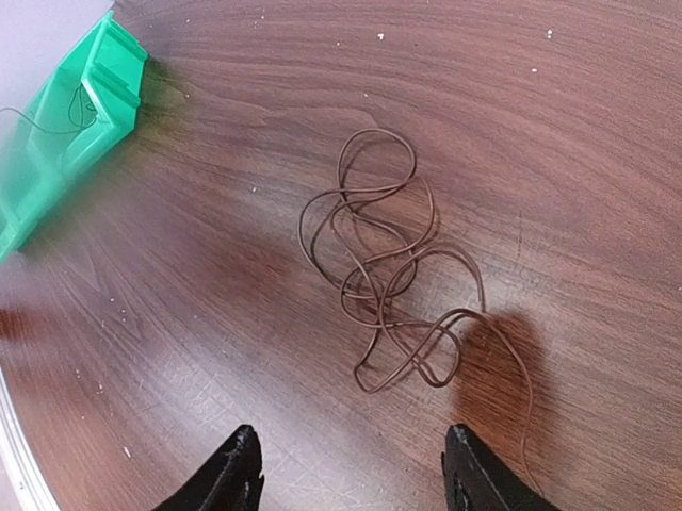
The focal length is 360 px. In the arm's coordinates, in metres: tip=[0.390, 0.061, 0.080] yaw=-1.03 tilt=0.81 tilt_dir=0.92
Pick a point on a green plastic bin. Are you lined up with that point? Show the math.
Green plastic bin: at (44, 159)
Going straight down, the gripper lands at: (406, 416)
Offset right in the picture: about -0.351 m
Offset up in the picture: about 0.216 m
Picture right, in the arm's axes = (cos(yaw), sin(yaw)) = (cos(-1.03), sin(-1.03)) = (0.515, -0.857)
Picture up, in the arm's axes = (-sin(yaw), cos(yaw)) = (0.857, 0.515)
Move = offset right * picture right + offset up * picture up = -0.351 * (0.515, -0.857) + 0.216 * (0.857, 0.515) = (0.004, 0.412) m
Goal = tip + move = (0.390, 0.061) + (0.004, 0.412) = (0.394, 0.473) m
Distance to move = sqrt(0.004^2 + 0.412^2) = 0.412 m
Lined up (within 0.02 m)? 0.412 >= 0.02, so no
